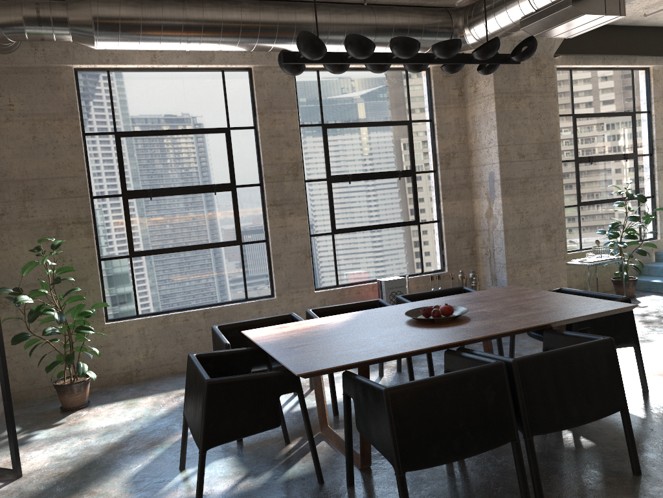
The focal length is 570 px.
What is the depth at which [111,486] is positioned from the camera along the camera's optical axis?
3.56 meters

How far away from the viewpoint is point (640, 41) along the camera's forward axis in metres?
7.97

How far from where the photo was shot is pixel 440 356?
5.70 m

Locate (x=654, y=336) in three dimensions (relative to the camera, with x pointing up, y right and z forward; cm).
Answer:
(-87, 322, 571)

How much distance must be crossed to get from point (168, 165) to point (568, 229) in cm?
543

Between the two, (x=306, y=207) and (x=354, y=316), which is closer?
(x=354, y=316)

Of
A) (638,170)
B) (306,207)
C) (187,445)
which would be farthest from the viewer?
(638,170)

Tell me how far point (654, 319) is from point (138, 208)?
5727 mm

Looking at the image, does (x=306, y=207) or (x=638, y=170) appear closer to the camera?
(x=306, y=207)

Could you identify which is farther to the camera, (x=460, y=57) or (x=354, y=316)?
(x=354, y=316)

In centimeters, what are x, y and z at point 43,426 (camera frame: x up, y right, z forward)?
(-147, -239, 476)

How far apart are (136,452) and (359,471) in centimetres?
165

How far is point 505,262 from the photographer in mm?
6845

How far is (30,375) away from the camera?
18.1ft

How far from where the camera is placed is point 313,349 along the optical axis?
3.43 metres

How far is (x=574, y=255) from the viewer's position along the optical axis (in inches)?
314

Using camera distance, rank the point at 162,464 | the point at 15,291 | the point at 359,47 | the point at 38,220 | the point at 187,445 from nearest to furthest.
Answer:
the point at 359,47 → the point at 162,464 → the point at 187,445 → the point at 15,291 → the point at 38,220

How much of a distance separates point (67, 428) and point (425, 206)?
459 centimetres

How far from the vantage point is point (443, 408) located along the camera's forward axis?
277 cm

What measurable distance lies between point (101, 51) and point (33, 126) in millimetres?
976

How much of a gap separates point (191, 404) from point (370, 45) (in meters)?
2.40

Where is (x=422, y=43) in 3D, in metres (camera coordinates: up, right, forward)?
(2.22, 0.98, 6.21)

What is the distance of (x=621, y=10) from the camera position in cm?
518
